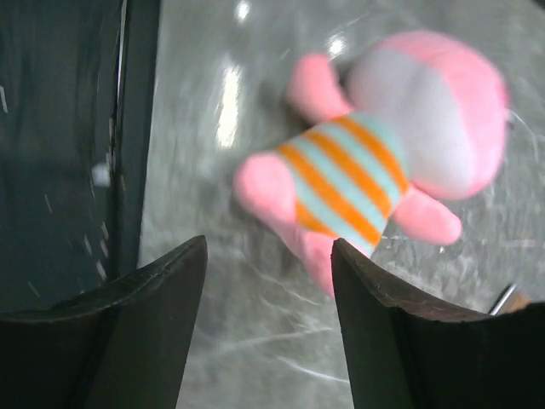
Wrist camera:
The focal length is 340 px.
**Question:** What is the distance between the camera and pixel column 340, row 212? Give it in cm.
**Answer:** 18.1 centimetres.

**Question:** For the log: distance between pixel column 350, row 160 and pixel column 351, row 54? Give it in cm.
**Answer:** 10.8 centimetres.

**Question:** distance from camera to pixel column 351, row 54? Give it in cm.
**Answer:** 24.6 centimetres.

**Question:** How do pixel column 110, row 339 and pixel column 364, row 353 compare, which is closer to the camera?
**Answer:** Pixel column 110, row 339.

**Question:** Camera-to-pixel column 174, row 94 range? Give it in cm.
**Answer:** 20.6 centimetres.

**Question:** Checking: how far is pixel column 364, row 353 from pixel column 340, row 212? Give it in cm.
**Answer:** 9.9 centimetres.

**Question:** Can you estimate how far pixel column 364, row 191 is from pixel column 110, row 339? Give it in cm.
**Answer:** 14.6 centimetres.

